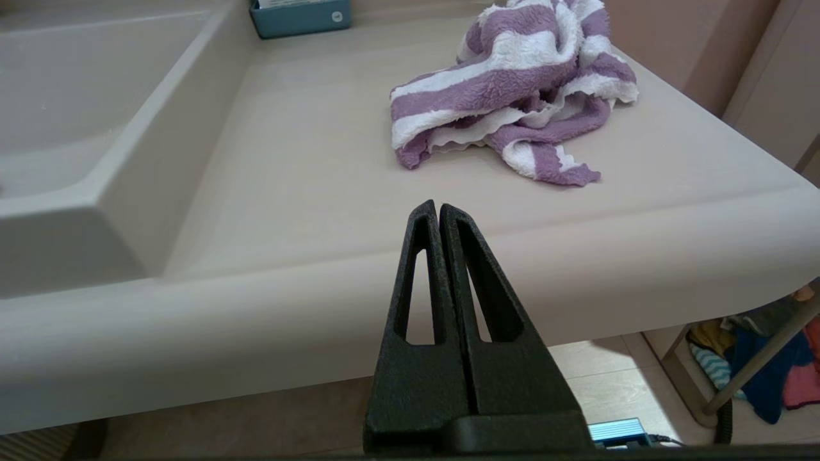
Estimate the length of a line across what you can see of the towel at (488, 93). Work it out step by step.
Physical span ~ 18.5 cm
Endpoints: (391, 93), (638, 93)
Span in pixels = 638 - 391 = 247 px
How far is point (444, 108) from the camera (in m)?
0.26
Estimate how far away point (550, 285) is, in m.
0.22
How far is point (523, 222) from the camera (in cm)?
23.6
